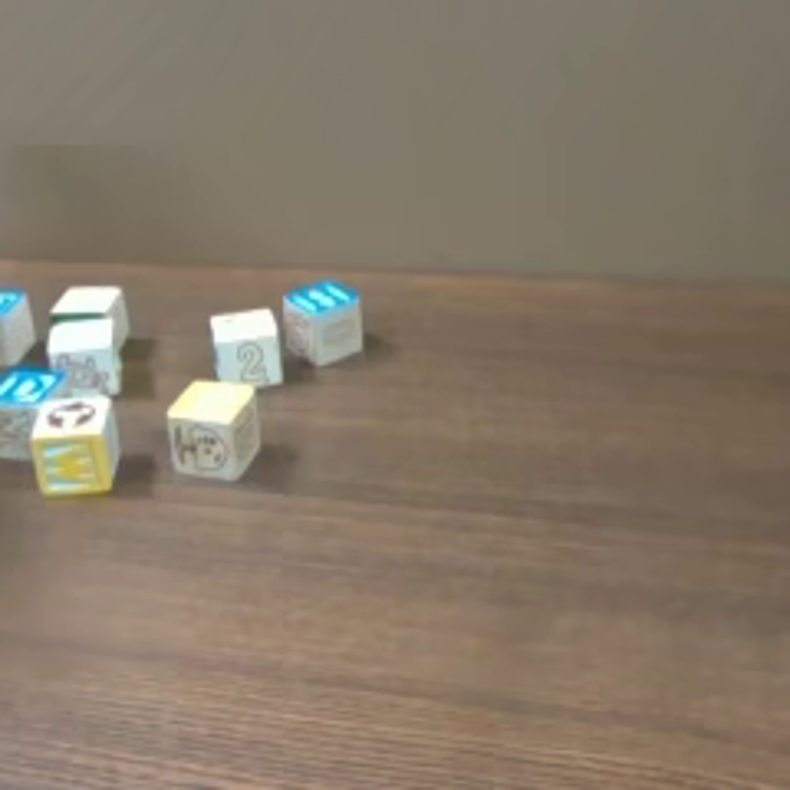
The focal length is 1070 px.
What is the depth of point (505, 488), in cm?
44.0
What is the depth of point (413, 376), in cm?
52.9
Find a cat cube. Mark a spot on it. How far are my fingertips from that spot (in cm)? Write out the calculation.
Where the fingertips would meet: at (375, 705), depth ≈ 9.5 cm
Cat cube: at (215, 436), depth ≈ 44.8 cm
Ahead = object depth - fingertip depth = 44.8 - 9.5 = 35.3 cm
Right of the fingertips ≈ -6.8 cm
Down from the fingertips ≈ 1.7 cm
Straight-line distance = √(ahead² + right² + down²) = √(35.3² + (-6.8)² + 1.7²) = 36.0 cm
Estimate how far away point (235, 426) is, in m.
0.45
